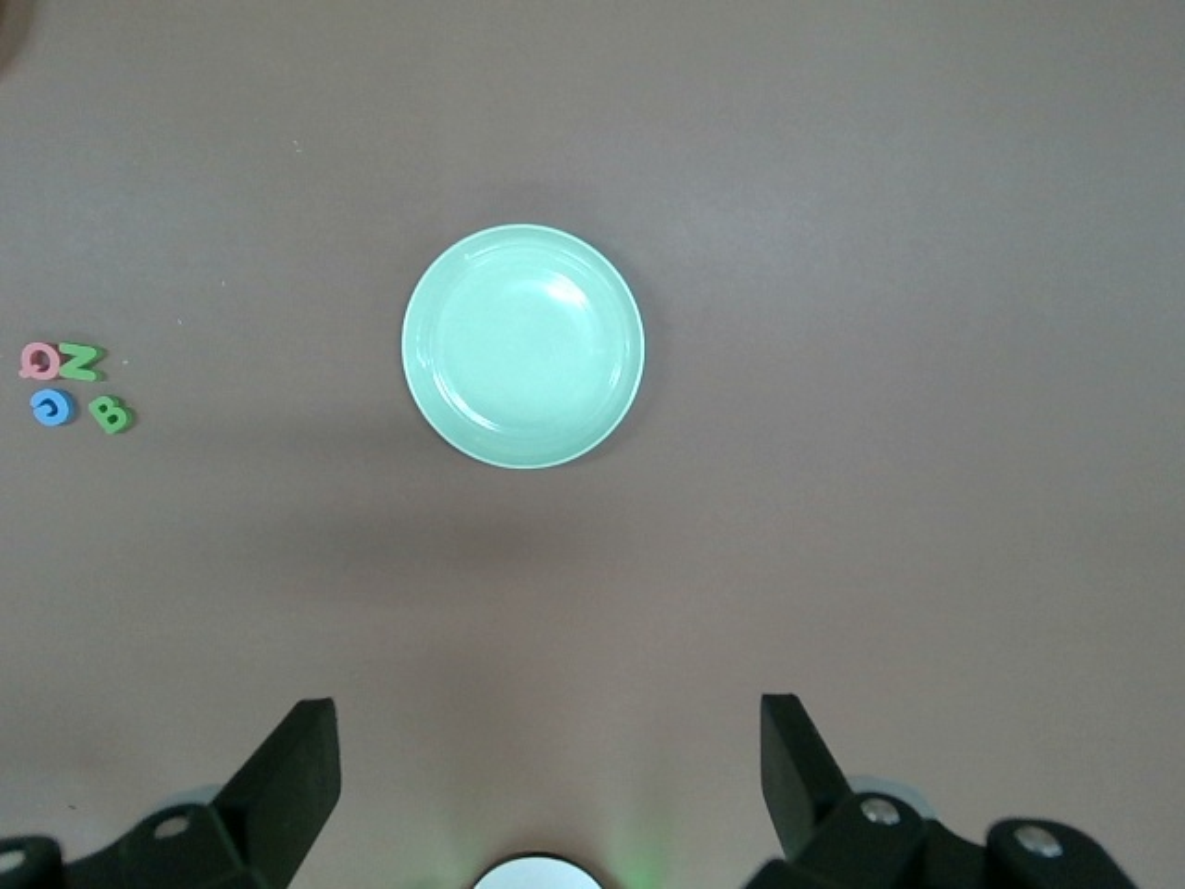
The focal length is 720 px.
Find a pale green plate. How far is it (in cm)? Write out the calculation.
Position in the image: (524, 349)
Edge pixels: (523, 225), (523, 469)
Apparent size = 469 - 225 = 244 px
Real size ≈ 19.8 cm
Distance from the camera = focal length × real size / apparent size = 720 × 19.8 / 244 = 58.4 cm
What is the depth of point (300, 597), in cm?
65.2
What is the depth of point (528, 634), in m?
0.656
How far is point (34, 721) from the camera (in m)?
0.679
